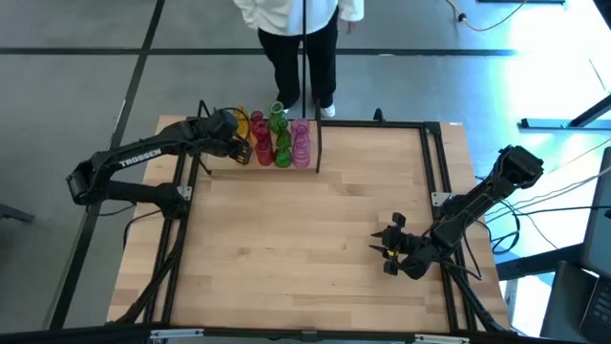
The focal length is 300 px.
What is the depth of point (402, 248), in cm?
85.6
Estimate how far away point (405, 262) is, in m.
0.786
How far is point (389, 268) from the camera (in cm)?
86.4
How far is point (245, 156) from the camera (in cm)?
87.6
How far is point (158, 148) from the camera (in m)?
0.721
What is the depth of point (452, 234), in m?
0.763
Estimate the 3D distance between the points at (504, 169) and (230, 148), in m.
0.725
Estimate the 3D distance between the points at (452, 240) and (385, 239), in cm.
17.3
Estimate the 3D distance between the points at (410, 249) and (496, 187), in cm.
28.1
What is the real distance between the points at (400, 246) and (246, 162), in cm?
49.7
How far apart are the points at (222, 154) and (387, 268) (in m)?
0.578
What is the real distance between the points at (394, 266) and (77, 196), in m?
0.822
